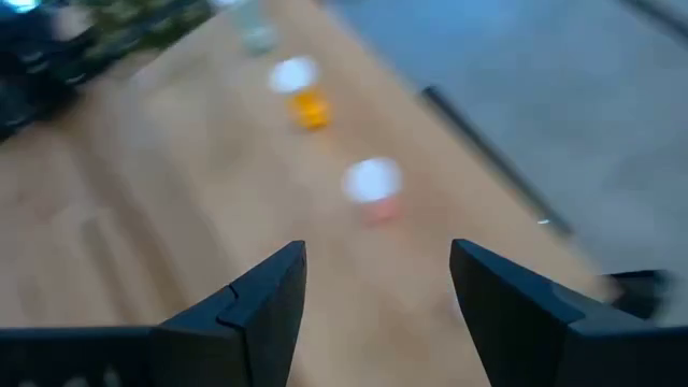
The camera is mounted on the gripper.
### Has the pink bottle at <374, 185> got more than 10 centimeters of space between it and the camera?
Yes.

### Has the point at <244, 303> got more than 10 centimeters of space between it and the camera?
No.

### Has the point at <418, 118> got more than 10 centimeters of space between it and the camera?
Yes.

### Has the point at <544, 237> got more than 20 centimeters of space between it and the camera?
Yes.

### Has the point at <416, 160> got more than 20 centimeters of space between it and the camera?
Yes.

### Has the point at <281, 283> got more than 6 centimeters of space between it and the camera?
Yes.

